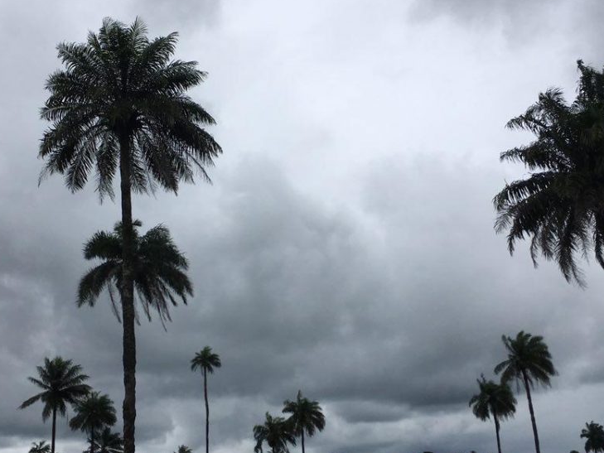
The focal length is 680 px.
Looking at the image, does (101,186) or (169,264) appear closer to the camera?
(101,186)

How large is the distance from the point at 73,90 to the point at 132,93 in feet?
7.41

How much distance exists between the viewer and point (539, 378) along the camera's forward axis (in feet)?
193

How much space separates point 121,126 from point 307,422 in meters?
57.8

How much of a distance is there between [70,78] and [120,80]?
6.08ft

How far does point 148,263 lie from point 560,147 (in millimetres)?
21477

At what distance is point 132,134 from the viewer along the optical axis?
83.6 feet

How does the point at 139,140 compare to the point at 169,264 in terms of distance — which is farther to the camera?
the point at 169,264

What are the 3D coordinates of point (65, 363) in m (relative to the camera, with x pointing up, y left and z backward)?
(-11.72, 20.43, -57.91)

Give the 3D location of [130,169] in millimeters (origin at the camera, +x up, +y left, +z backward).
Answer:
(2202, 6592, -25682)

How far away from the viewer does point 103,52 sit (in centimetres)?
2457

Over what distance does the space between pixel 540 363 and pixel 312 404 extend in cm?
2738

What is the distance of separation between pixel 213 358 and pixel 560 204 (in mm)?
49728

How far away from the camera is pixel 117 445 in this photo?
7888cm

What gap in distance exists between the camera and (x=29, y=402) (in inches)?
2214

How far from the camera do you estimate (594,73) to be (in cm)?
2725

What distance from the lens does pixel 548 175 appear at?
25.9 metres

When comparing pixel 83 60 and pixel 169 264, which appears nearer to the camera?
pixel 83 60

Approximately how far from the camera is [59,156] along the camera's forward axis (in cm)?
2491

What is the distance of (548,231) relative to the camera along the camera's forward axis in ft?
84.9

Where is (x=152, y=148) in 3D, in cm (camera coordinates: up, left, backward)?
(295, 564, -2528)
